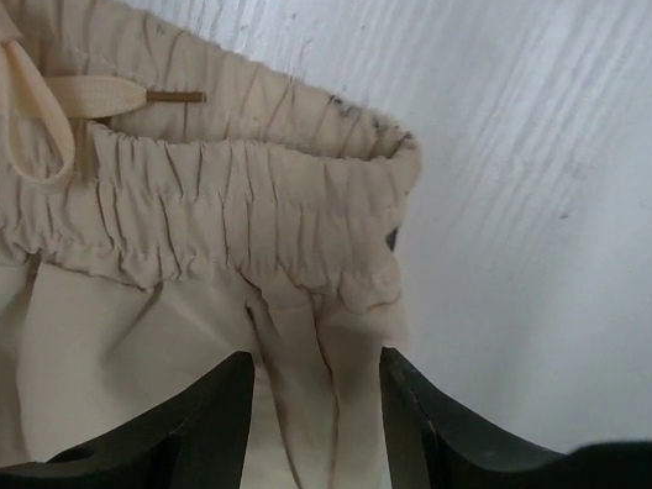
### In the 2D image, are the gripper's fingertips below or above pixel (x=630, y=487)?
The gripper's fingertips appear above pixel (x=630, y=487) in the 2D image.

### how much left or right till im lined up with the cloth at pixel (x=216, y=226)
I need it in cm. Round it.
About 3 centimeters left, I think.

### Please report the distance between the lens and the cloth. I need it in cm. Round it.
I'd estimate 13 centimeters.

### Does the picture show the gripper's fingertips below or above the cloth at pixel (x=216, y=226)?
The gripper's fingertips appear below the cloth at pixel (x=216, y=226) in the picture.

